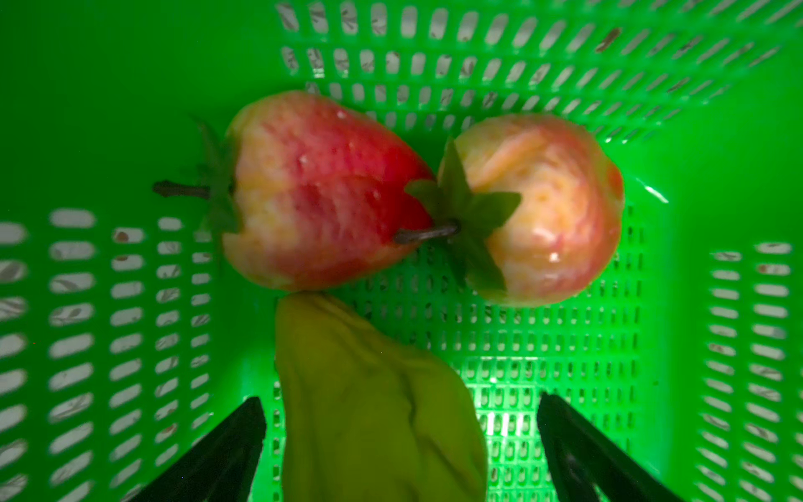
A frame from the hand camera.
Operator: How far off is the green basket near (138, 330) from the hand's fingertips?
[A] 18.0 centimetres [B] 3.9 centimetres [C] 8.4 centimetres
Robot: [C]
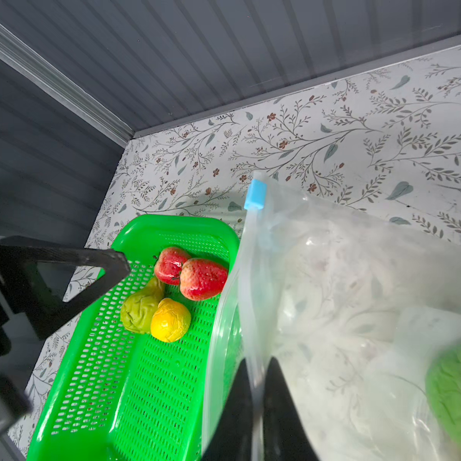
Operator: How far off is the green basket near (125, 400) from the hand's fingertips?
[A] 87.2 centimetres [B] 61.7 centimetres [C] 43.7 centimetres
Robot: [C]
